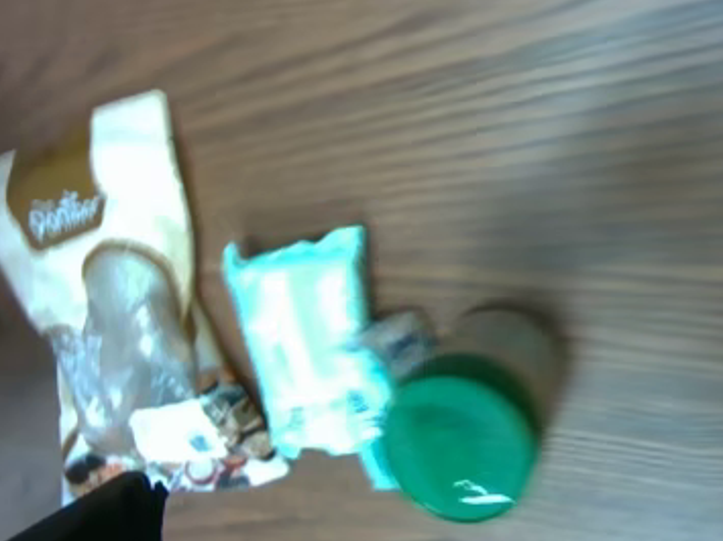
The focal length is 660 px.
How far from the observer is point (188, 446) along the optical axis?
39.1cm

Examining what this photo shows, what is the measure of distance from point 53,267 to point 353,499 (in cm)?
21.9

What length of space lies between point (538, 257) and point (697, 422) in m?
0.11

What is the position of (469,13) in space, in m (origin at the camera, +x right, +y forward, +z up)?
(0.049, 0.291, 0.116)

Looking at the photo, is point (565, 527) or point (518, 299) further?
point (565, 527)

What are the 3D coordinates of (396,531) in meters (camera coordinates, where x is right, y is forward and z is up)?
(0.021, 0.388, -0.153)

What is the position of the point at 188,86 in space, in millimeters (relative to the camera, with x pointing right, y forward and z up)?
(-89, 368, 98)

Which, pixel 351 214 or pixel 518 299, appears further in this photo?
pixel 351 214

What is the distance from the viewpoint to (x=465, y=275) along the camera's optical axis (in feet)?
1.07

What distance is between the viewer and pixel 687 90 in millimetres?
258

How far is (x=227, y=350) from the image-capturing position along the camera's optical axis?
40.4 cm

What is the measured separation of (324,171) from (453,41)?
3.66 inches

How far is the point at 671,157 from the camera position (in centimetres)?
26.8

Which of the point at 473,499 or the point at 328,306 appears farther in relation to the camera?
the point at 328,306

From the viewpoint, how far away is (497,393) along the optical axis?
24.5 centimetres

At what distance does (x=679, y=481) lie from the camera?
30.4cm

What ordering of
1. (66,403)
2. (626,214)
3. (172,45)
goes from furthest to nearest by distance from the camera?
(66,403)
(172,45)
(626,214)

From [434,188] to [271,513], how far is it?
0.779 ft

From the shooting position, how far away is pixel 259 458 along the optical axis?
0.39 meters

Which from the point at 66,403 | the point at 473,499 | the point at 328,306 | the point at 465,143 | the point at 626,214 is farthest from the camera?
the point at 66,403

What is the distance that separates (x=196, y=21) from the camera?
1.163ft

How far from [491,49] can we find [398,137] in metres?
0.06

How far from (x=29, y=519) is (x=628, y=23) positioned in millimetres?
532
